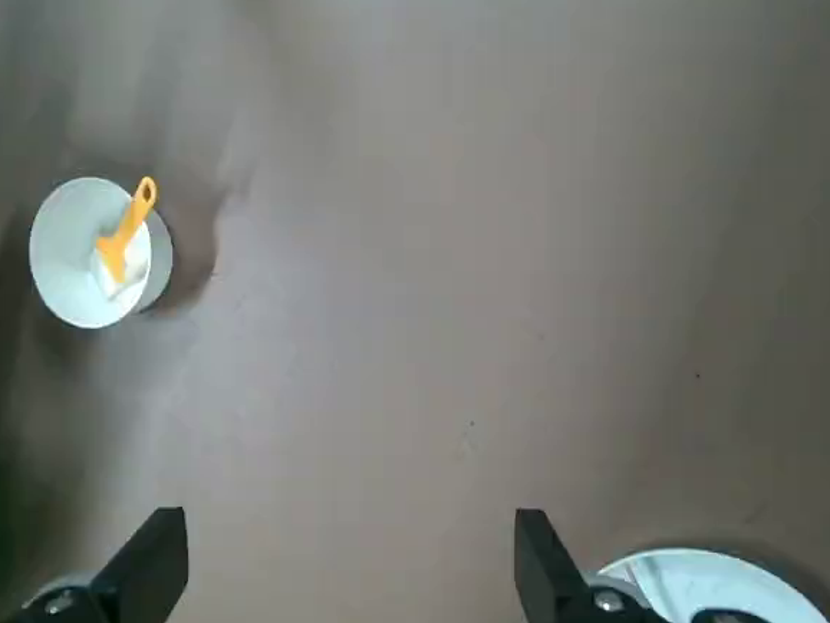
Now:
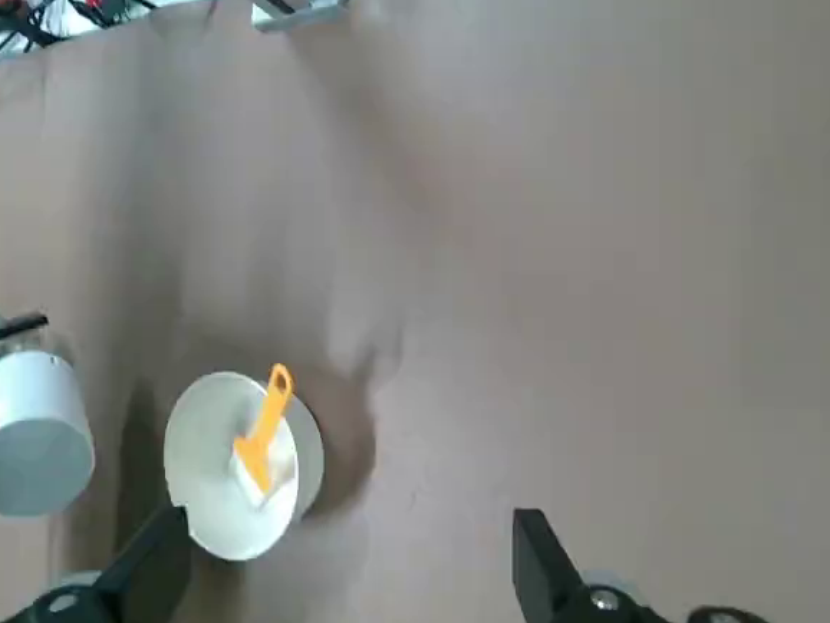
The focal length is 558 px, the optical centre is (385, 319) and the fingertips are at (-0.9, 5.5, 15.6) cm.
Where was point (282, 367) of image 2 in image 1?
[150, 180]
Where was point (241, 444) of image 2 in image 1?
[103, 242]
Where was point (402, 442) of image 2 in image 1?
[237, 260]
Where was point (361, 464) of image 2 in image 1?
[202, 273]
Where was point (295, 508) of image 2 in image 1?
[142, 296]
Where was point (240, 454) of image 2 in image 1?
[100, 251]
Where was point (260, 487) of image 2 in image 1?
[114, 281]
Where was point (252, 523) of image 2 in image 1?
[101, 307]
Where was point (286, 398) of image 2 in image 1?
[149, 207]
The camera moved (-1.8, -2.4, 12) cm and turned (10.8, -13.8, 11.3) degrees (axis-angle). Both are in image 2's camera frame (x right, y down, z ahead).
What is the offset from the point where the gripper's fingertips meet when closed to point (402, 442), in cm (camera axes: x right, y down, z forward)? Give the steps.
In image 1: (237, 260)
Lens distortion: small
Corrected for the turn = (237, 260) rotated by (-10.8, 13.8, -11.3) degrees = (376, 382)
Disparity in y = 382 - 442 = -60 px
Pixels from centre = 382 - 319 = 63 px
Depth = (focal length · move down - pixels from centre · move ahead) / disparity = (558 · (-2.4) - 63 · 12) / (-60) = (-1339.2 - 756) / (-60) = -2095.2 / (-60) = 34.9 cm
Right of the camera = (x - centre x) · depth / focal length = (402 - 385) · 34.9 / 558 = 1.1 cm
Down from the camera = (y - centre y) · depth / focal length = (442 - 319) · 34.9 / 558 = 7.7 cm
From the fingertips = (right, down, depth) - fingertips = (1.1, 7.7, 34.9) - (-0.9, 5.5, 15.6) = (2.0, 2.2, 19.3) cm
If I closed now, would that point be between the fingertips? no
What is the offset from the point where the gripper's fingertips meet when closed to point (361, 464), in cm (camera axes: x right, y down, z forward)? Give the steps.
In image 1: (202, 273)
Lens distortion: small
Corrected for the turn = (202, 273) rotated by (-10.8, 13.8, -11.3) degrees = (346, 400)
Disparity in y = 400 - 464 = -64 px
Pixels from centre = 400 - 319 = 81 px
Depth = (focal length · move down - pixels from centre · move ahead) / disparity = (558 · (-2.4) - 81 · 12) / (-64) = (-1339.2 - 972) / (-64) = -2311.2 / (-64) = 36.1 cm
Right of the camera = (x - centre x) · depth / focal length = (361 - 385) · 36.1 / 558 = -1.6 cm
Down from the camera = (y - centre y) · depth / focal length = (464 - 319) · 36.1 / 558 = 9.4 cm
From the fingertips = (right, down, depth) - fingertips = (-1.6, 9.4, 36.1) - (-0.9, 5.5, 15.6) = (-0.7, 3.9, 20.5) cm
If I closed now, would that point be between the fingertips? no
